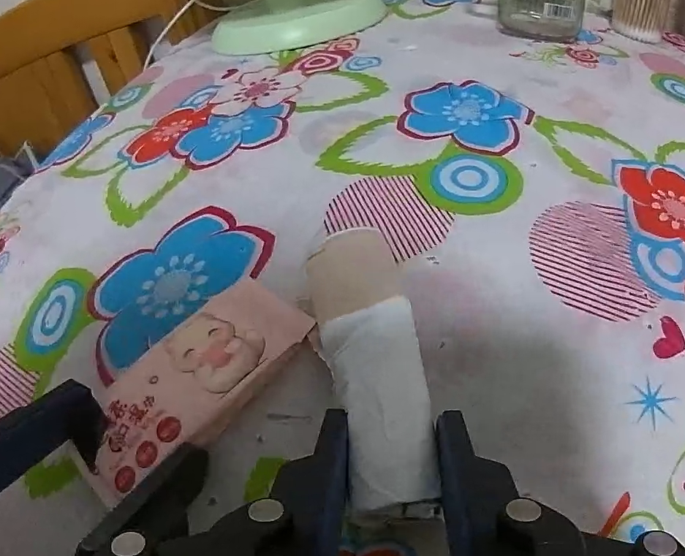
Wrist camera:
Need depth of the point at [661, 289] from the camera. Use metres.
Roughly 0.140 metres.

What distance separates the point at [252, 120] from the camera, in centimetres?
Its depth is about 26.3 centimetres.

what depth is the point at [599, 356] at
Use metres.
It's about 0.128 metres away.

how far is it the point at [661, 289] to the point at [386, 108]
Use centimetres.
Straight line: 17.7 centimetres.

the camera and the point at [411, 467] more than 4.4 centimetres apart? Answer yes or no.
yes

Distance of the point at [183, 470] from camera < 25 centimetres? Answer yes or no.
yes

